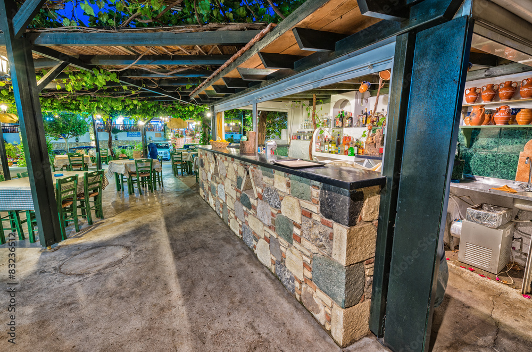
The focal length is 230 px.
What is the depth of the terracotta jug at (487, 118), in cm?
293.2
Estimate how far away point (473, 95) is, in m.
3.00
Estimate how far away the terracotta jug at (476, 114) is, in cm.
297.9
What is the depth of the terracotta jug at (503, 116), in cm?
276.2
